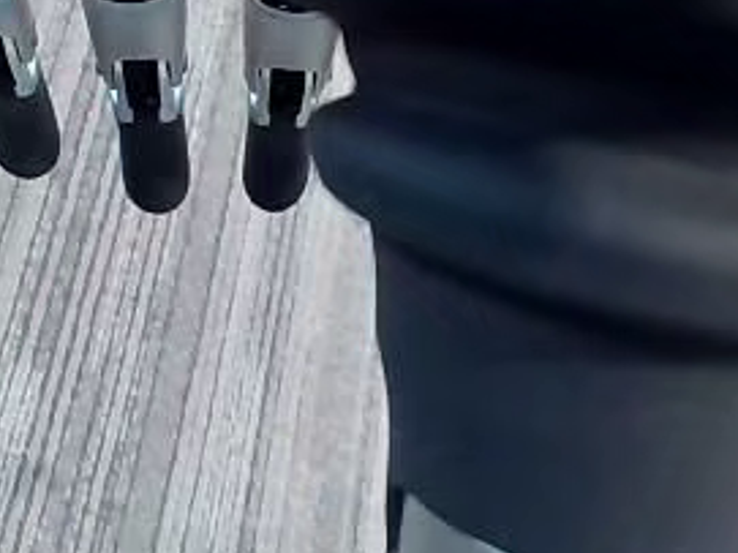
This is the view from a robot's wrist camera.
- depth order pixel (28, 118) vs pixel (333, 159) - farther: Pixel (28, 118)
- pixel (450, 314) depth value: 2.5 inches
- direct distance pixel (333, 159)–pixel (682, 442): 1.3 inches
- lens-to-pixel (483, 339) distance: 2.5 inches
